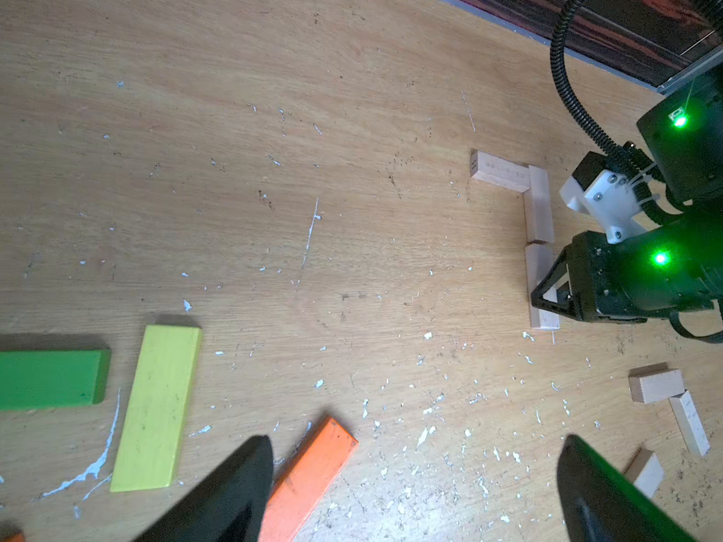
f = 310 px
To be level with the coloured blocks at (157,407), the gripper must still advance 7 centimeters.
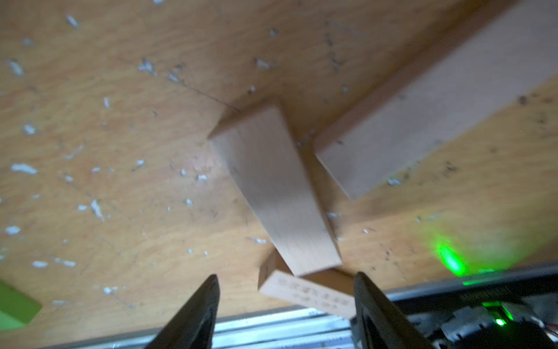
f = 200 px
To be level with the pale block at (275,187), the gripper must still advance 1 centimeter.
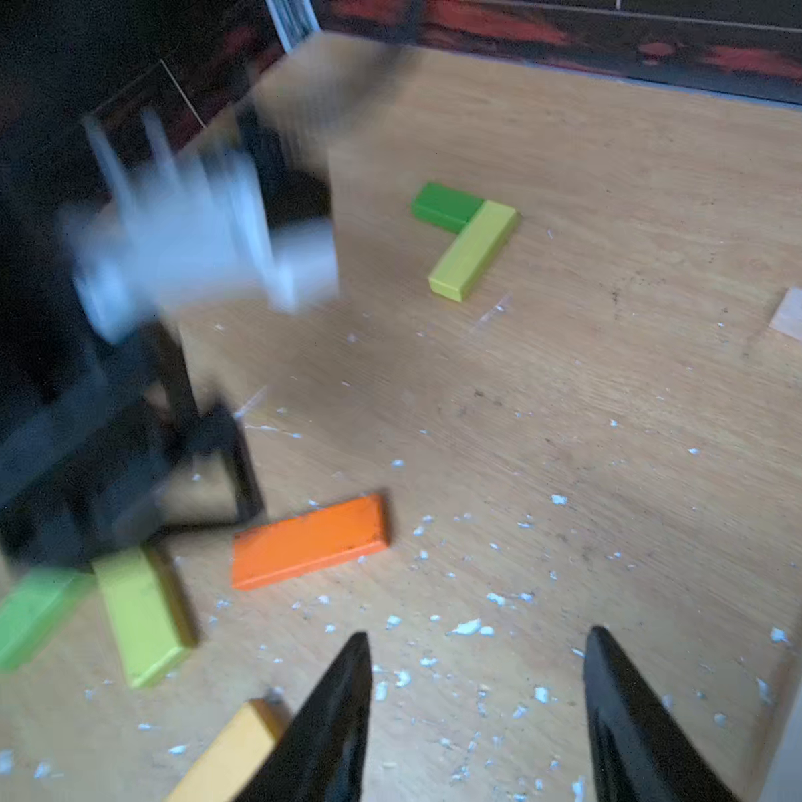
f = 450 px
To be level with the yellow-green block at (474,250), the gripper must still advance 30 centimeters.
